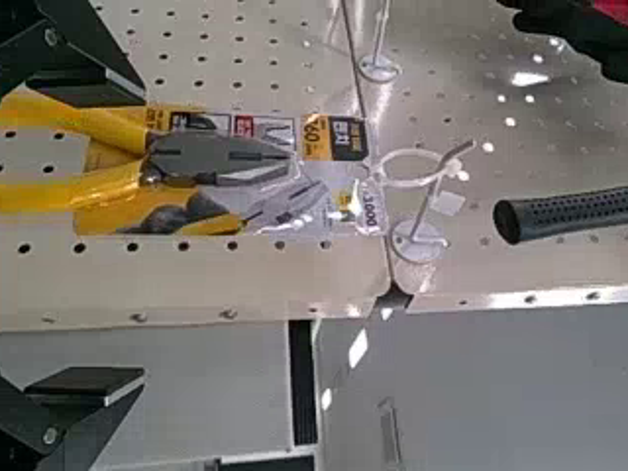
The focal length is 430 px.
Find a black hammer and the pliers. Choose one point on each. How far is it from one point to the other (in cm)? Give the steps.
Black hammer: pixel (611, 207), depth ~ 22.0 cm
Pliers: pixel (140, 167), depth ~ 17.7 cm
Offset in the image plane ~ 22.5 cm
Depth offset = 22.0 - 17.7 = 4.3 cm
Straight-line distance = sqrt(offset in the image plane**2 + depth offset**2) = sqrt(22.5**2 + 4.3**2) = 22.9 cm
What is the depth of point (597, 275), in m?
0.29
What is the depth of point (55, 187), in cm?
16.7
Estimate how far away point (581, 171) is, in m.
0.34
